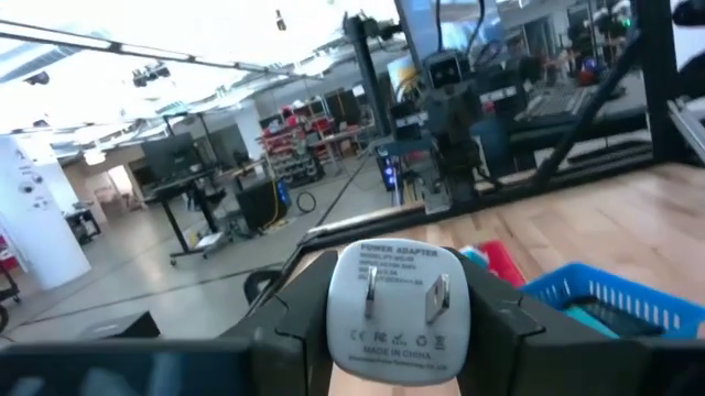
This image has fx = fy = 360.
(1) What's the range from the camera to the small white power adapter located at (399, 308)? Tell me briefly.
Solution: 77mm, roughly.
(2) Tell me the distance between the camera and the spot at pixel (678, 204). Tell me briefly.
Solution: 487mm from the camera.
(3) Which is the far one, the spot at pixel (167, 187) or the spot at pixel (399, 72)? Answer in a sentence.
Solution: The spot at pixel (167, 187) is further away.
